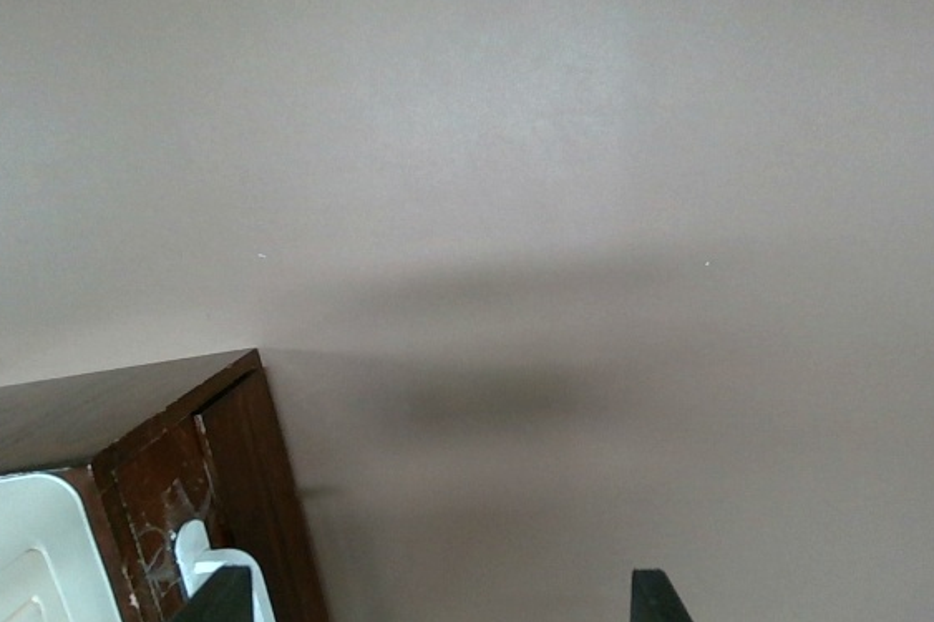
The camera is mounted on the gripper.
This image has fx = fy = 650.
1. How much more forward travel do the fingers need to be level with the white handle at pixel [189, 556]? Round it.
0.18 meters
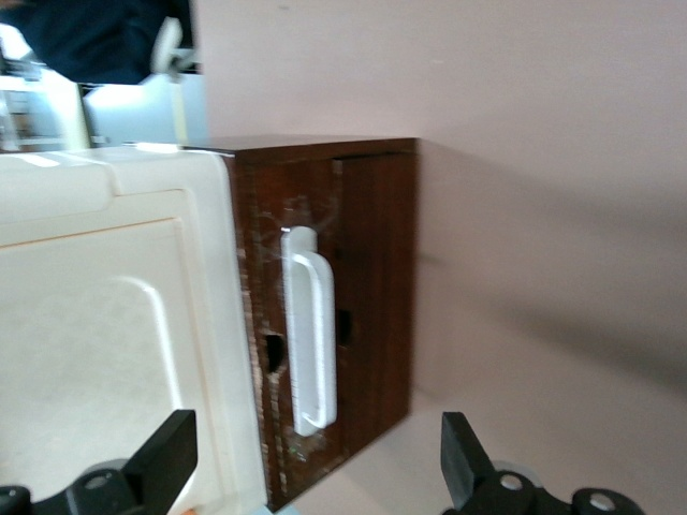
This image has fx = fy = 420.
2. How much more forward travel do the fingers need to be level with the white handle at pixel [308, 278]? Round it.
0.19 meters
